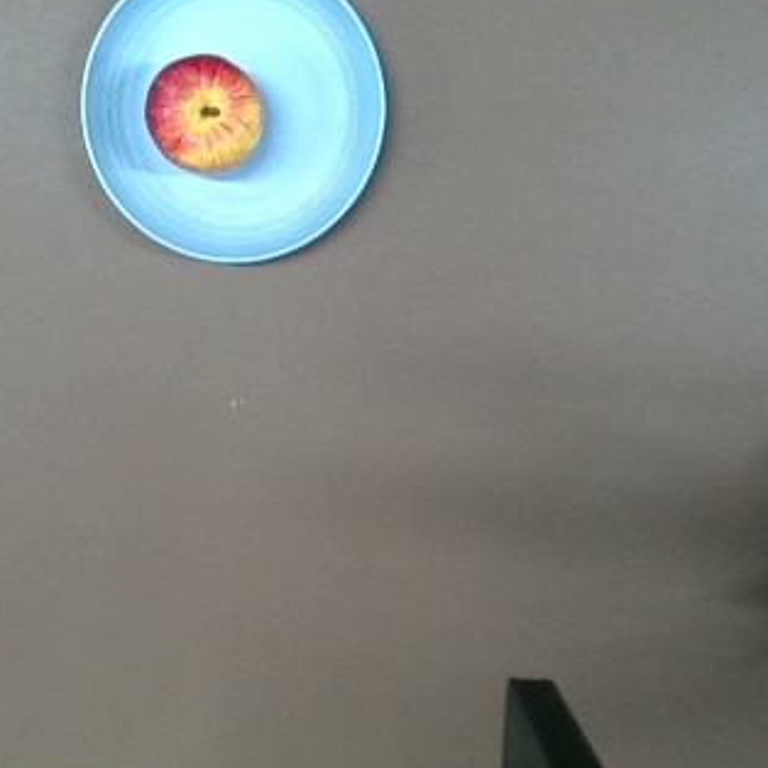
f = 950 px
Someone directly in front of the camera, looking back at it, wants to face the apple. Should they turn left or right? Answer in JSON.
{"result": "right"}
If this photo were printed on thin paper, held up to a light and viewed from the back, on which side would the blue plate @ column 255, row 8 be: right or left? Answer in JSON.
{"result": "right"}
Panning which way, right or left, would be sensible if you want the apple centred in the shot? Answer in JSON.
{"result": "left"}
